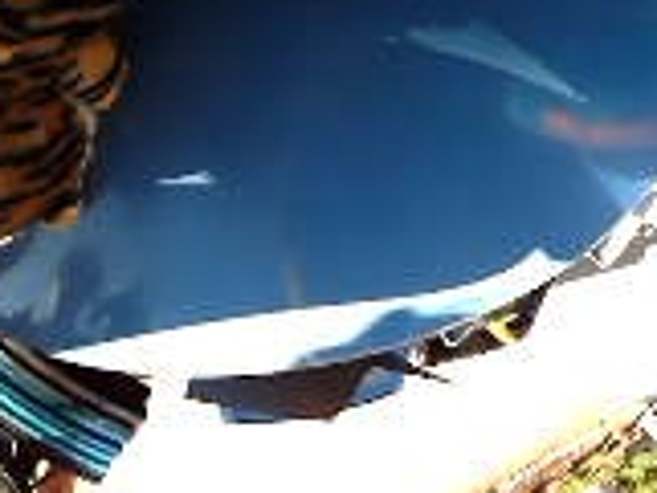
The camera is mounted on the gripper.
Operator: Which is the far one, the surface at (287, 169) or the surface at (540, 478)?
Robot: The surface at (540, 478)
Operator: What's the distance to the surface at (614, 307) from the camera position (m)?
Robot: 2.01 m
Operator: Distance, the surface at (573, 454) to the surface at (540, 478) (m)?
Robot: 0.72 m
Operator: Which would the camera see as farther away: the surface at (426, 393) or the surface at (638, 470)?
Robot: The surface at (638, 470)
